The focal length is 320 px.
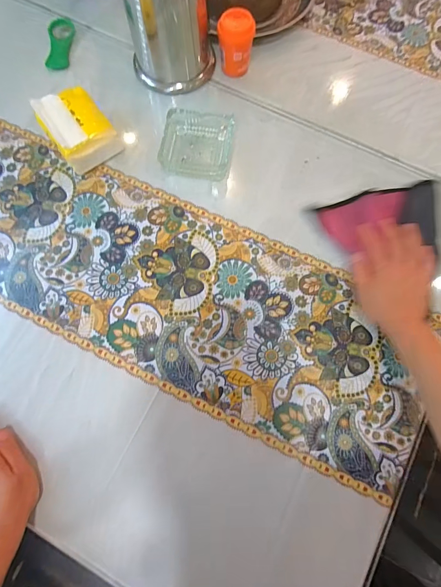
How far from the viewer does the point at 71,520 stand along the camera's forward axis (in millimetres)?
379

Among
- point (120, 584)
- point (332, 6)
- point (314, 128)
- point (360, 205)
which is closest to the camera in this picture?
point (120, 584)

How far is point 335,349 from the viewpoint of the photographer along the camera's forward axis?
43.8 cm

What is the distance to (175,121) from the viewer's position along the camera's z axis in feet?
1.673

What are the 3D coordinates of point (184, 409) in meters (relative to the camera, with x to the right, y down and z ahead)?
(-0.048, 0.154, 0.421)

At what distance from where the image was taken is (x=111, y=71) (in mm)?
574

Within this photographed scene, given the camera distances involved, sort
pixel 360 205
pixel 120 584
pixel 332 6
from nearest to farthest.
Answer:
pixel 120 584 < pixel 360 205 < pixel 332 6

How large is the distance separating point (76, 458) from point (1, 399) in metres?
0.129

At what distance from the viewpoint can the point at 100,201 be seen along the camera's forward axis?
0.498m

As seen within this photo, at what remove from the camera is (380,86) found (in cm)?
55.8

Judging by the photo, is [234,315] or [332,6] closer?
[234,315]

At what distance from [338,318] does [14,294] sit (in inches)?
18.17

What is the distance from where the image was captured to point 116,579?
0.362 meters

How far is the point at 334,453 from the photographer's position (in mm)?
406

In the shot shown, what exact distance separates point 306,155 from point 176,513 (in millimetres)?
547

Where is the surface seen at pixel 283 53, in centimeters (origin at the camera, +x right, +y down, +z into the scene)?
(11.5, -43.7, 58.2)

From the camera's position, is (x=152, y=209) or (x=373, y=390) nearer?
(x=373, y=390)

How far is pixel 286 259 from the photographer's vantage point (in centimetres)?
47.1

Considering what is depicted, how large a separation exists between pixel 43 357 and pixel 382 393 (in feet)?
1.503

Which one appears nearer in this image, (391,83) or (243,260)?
(243,260)

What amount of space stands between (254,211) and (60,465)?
435 mm

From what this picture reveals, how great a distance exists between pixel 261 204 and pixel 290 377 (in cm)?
26.2

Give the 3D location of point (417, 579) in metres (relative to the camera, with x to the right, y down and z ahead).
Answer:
(0.399, 0.581, 0.647)
